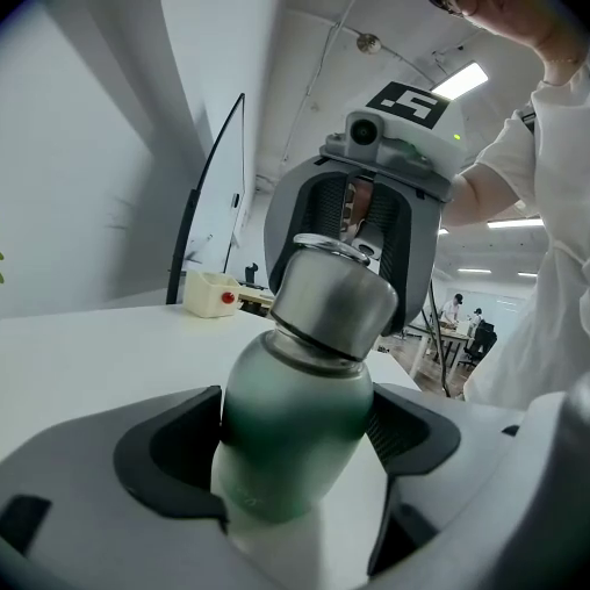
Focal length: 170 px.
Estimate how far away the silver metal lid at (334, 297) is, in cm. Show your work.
Real size ≈ 3.7 cm
Edges: (310, 341), (356, 261)
Apparent size = √((356 - 310)² + (341 - 261)²) = 92 px
Depth = focal length × real size / apparent size = 170 × 3.7 / 92 = 6.8 cm
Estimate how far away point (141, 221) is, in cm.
64.4
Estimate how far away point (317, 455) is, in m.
0.067
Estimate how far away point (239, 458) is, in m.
0.075
